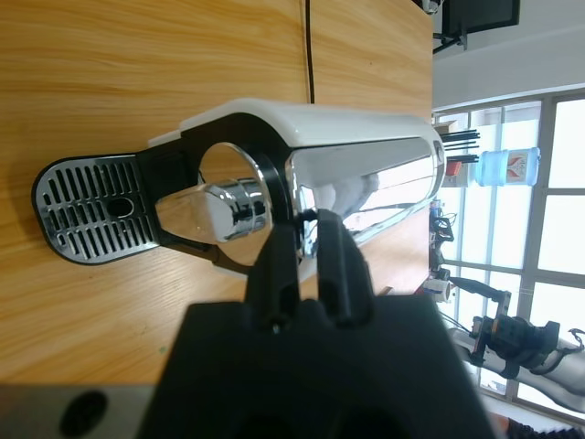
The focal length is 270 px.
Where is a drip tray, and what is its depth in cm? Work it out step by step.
Pixel: (96, 219)
Edges: (78, 158), (108, 261)
Span in the image = √((108 − 78)² + (261 − 158)²) = 107 px
Physical span ≈ 8.3 cm
Depth = focal length × physical span ÷ span in the image = 270 × 8.3 ÷ 107 = 20.9 cm
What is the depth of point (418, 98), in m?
0.750
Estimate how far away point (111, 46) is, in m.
0.228
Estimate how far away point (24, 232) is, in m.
0.202
